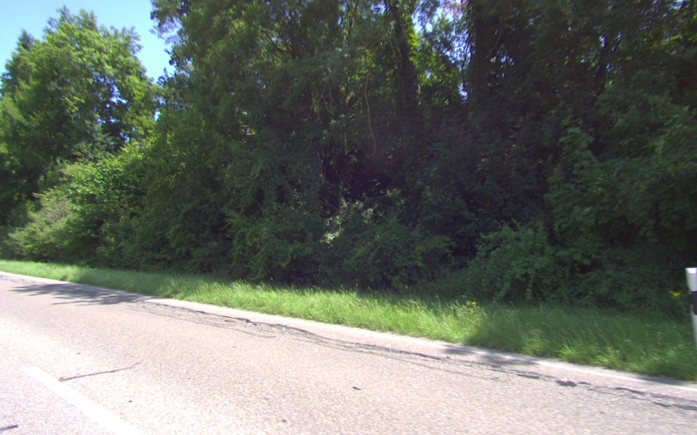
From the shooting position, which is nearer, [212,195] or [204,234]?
[212,195]

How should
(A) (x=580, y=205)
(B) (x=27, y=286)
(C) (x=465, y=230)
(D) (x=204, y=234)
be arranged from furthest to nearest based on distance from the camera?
(D) (x=204, y=234)
(B) (x=27, y=286)
(C) (x=465, y=230)
(A) (x=580, y=205)

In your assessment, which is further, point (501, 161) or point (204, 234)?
point (204, 234)

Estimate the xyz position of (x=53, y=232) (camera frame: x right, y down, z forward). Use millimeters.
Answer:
(-17606, 909, 26368)

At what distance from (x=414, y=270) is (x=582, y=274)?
3788mm

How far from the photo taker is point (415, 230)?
11.9 m

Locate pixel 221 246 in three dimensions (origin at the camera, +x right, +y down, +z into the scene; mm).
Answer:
(-5125, 1139, 17878)

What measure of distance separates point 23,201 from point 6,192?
1.48 m

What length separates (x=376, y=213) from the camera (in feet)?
52.6

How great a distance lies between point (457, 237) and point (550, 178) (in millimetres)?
2666

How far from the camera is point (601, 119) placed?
10666mm

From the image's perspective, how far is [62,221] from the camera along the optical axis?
2687cm

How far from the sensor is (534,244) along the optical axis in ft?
30.3

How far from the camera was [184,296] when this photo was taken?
10.7 m

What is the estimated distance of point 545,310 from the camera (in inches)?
296

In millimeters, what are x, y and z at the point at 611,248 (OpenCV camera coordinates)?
(5434, 631, 9129)

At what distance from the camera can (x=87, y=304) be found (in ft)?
33.8

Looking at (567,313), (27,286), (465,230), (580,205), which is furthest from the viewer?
(27,286)

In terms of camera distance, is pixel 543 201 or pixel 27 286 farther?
pixel 27 286

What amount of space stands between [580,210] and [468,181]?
3.46 m

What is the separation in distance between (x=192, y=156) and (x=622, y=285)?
47.3 ft

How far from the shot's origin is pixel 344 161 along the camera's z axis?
18896 mm

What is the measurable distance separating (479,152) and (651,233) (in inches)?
181
